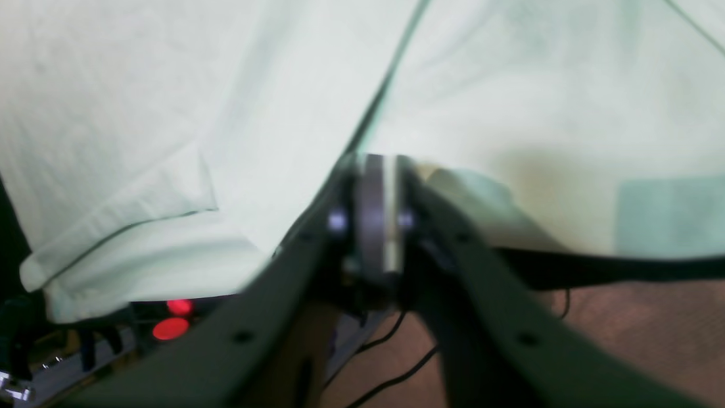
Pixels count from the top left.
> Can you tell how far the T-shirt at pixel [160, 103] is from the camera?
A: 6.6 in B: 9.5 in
B: 9.5 in
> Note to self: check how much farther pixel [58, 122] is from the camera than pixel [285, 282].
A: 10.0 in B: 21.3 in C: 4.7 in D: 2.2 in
A: 10.0 in
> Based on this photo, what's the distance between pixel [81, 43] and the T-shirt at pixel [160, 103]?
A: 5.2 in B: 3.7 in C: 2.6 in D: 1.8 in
B: 3.7 in
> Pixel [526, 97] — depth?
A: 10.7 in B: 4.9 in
B: 4.9 in
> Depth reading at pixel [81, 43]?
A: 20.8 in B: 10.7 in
B: 10.7 in
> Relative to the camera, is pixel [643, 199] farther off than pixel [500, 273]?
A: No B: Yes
B: Yes
